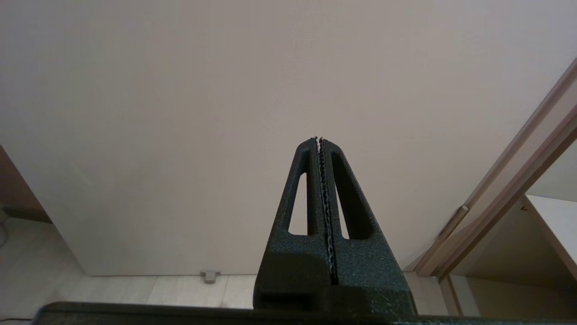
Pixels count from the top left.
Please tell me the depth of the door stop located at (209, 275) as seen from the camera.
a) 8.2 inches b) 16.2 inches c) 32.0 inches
c
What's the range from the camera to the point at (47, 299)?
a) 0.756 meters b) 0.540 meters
a
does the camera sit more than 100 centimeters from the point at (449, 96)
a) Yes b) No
b
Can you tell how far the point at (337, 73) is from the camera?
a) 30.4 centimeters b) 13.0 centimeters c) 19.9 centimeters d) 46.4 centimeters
d
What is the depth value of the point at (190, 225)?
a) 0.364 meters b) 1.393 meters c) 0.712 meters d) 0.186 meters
c
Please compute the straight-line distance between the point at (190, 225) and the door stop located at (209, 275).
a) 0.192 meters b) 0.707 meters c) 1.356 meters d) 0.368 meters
a
